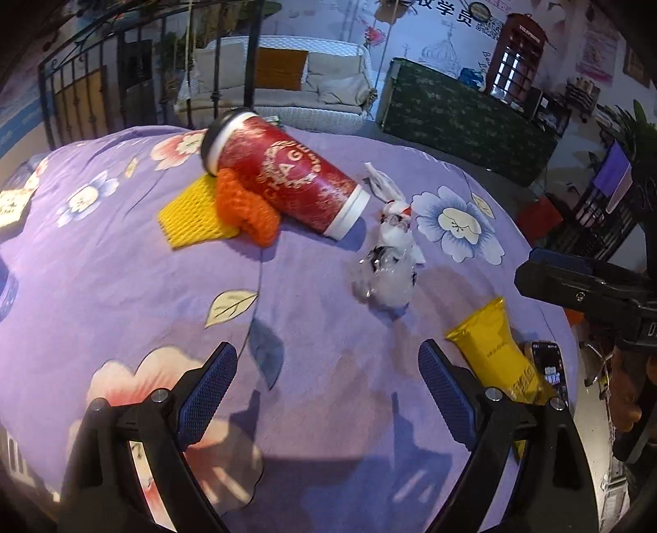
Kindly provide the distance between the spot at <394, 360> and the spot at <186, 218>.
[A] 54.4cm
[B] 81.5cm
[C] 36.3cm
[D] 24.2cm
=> D
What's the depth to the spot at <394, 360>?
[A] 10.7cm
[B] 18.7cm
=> B
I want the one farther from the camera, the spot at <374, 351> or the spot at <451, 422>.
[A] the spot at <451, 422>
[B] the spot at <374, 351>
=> B
